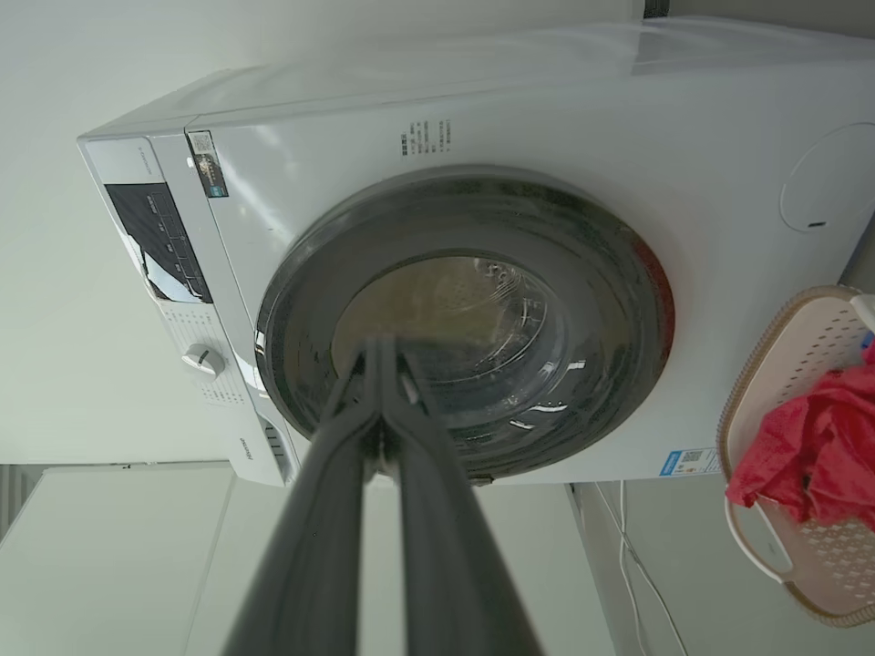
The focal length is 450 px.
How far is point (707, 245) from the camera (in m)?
0.47
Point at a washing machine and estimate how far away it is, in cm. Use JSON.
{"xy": [550, 201], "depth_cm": 40.5}
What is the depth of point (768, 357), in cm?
47.9
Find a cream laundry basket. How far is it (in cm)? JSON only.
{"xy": [854, 577], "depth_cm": 42.4}
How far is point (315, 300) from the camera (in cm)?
49.7
